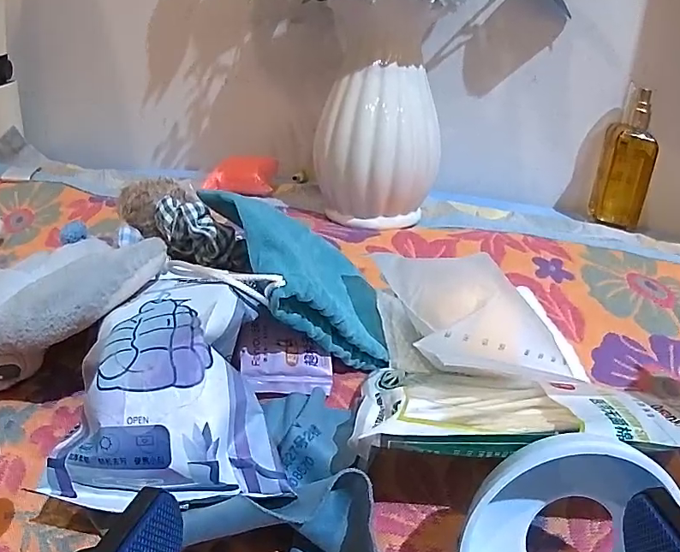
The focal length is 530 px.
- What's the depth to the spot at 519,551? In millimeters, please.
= 132
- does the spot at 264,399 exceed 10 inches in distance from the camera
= No
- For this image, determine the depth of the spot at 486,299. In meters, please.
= 0.215
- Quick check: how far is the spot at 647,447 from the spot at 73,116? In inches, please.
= 23.3
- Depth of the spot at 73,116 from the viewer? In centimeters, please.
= 51.6
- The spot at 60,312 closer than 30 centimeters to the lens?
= Yes
